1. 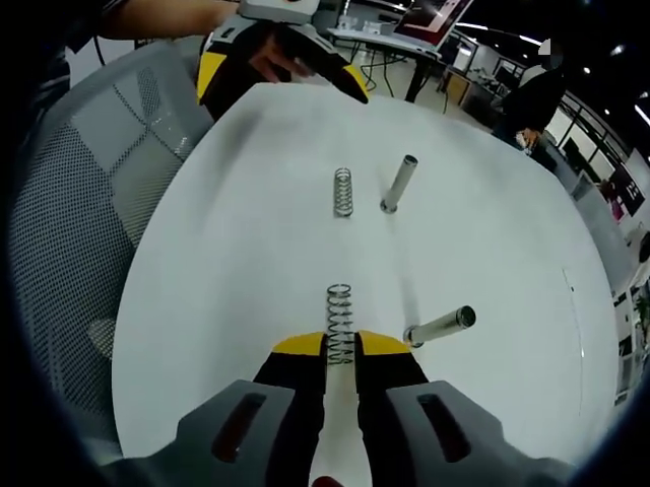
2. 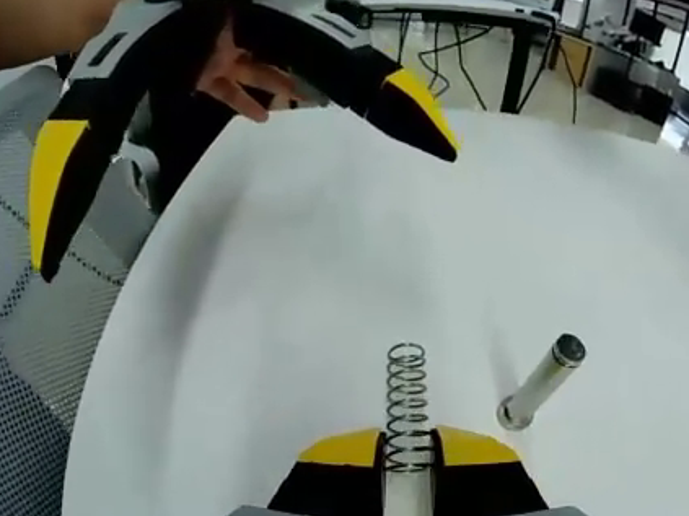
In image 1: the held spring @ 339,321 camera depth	13.1 cm
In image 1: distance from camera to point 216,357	10.4 cm
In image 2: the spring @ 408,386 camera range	14.3 cm
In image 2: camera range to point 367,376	14.8 cm
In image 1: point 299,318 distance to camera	12.9 cm
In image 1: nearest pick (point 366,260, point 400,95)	point 366,260
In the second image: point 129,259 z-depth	22.7 cm
